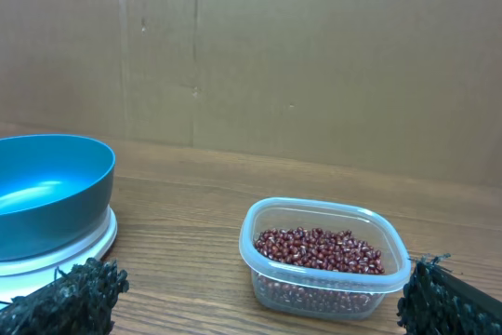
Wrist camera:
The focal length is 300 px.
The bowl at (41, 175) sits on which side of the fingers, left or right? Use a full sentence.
With respect to the fingers, the bowl at (41, 175) is located on the left.
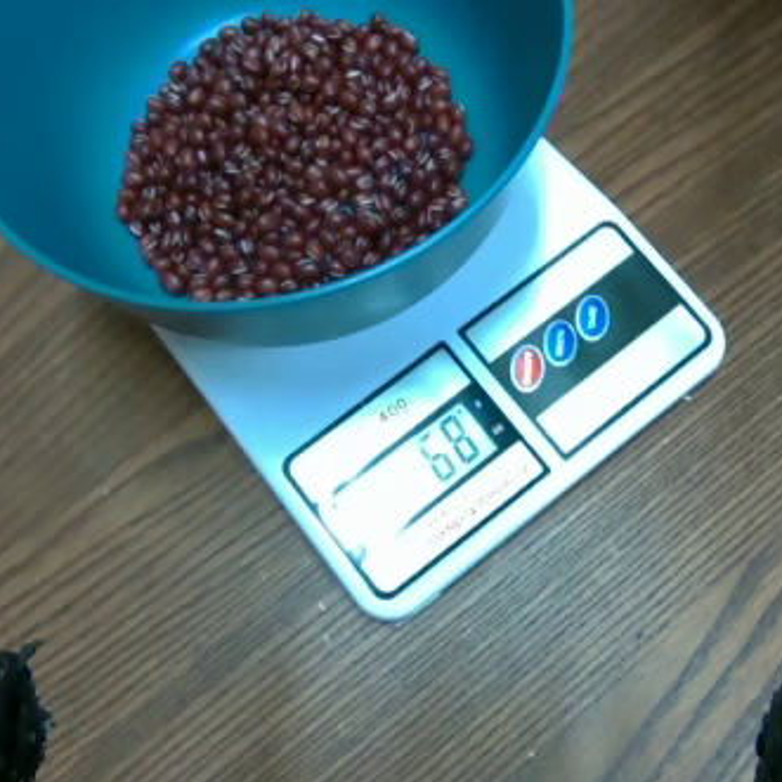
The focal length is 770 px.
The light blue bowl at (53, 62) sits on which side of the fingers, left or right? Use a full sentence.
With respect to the fingers, the light blue bowl at (53, 62) is located on the left.
